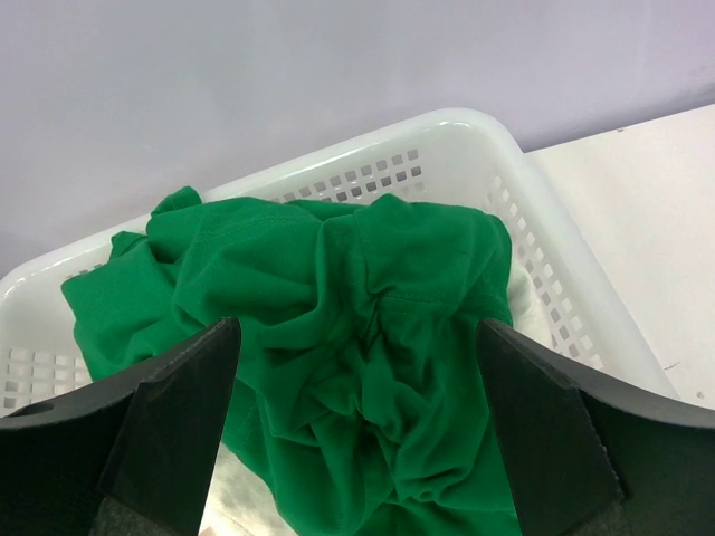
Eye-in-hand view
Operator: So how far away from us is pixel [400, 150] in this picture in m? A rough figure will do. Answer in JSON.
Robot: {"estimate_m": 0.28}
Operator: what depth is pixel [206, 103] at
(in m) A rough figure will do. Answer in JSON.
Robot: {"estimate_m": 0.27}
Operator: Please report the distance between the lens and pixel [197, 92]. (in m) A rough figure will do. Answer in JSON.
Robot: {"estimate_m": 0.26}
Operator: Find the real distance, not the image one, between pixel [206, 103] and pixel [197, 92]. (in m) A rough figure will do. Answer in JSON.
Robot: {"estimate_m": 0.01}
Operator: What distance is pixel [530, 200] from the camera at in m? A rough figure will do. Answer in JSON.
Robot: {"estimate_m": 0.23}
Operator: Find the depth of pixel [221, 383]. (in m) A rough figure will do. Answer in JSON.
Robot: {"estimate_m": 0.13}
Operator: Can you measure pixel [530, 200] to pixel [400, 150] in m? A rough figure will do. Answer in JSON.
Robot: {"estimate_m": 0.09}
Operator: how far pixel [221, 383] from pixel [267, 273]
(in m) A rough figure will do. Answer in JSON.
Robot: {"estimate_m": 0.06}
